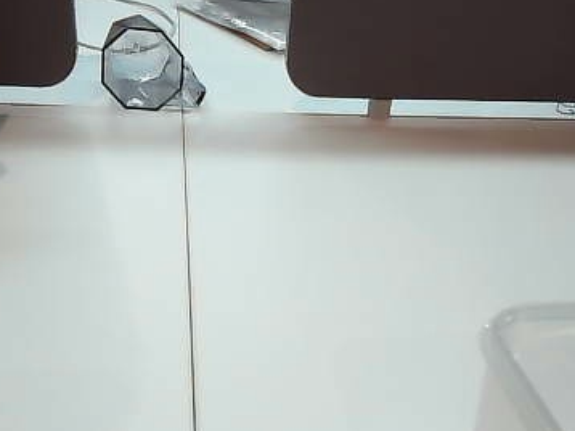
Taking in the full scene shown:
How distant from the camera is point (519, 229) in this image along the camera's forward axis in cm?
53.6

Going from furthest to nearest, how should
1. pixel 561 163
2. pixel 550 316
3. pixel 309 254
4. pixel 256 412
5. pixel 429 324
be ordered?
pixel 561 163
pixel 309 254
pixel 429 324
pixel 256 412
pixel 550 316

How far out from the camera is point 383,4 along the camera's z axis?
671mm

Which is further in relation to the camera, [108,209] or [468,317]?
[108,209]

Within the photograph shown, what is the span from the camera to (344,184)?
58.7 centimetres

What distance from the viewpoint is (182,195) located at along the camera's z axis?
1.794 feet

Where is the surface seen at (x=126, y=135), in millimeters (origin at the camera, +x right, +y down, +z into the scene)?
(-142, -70, 648)

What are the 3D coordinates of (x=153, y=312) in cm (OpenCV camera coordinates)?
(-7.6, 5.5, 40.6)

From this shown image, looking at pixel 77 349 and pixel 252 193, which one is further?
pixel 252 193

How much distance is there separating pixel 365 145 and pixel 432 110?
0.458ft

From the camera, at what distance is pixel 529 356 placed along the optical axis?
0.802 ft

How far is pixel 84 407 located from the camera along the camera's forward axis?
33.1cm

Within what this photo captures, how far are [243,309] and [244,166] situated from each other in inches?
8.43

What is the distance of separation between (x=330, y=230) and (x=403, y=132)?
0.760 feet

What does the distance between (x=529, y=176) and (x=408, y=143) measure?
0.112 m

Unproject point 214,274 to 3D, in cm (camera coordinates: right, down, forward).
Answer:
(-4.5, 3.6, 44.8)

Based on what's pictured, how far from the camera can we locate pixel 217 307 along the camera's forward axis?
0.415 metres

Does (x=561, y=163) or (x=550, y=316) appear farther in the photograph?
(x=561, y=163)

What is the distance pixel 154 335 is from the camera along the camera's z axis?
0.386 m

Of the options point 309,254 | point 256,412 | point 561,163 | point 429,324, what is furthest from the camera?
point 561,163

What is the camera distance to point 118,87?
2.272 feet

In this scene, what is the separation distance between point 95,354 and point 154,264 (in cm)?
9.6

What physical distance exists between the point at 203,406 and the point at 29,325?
0.370 feet
